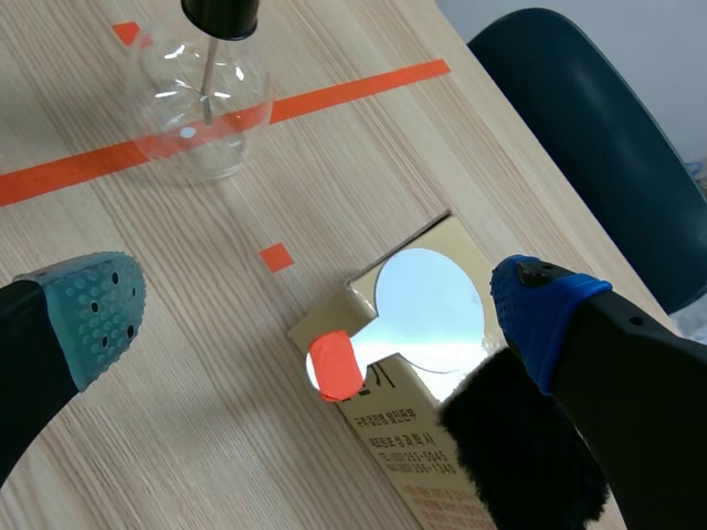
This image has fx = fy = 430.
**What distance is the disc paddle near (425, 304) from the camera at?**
9.3 inches, roughly.

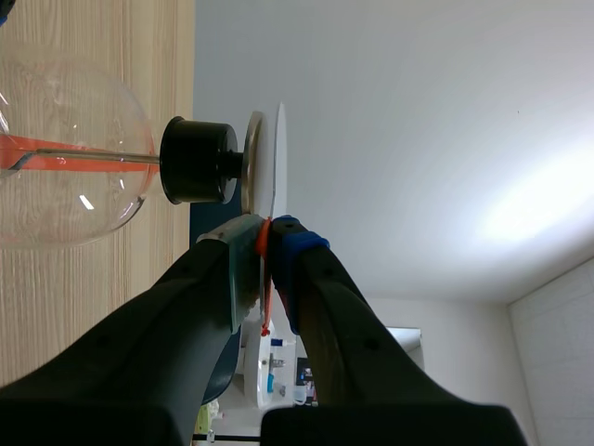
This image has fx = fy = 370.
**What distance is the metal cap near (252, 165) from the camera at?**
5.9 inches, roughly.

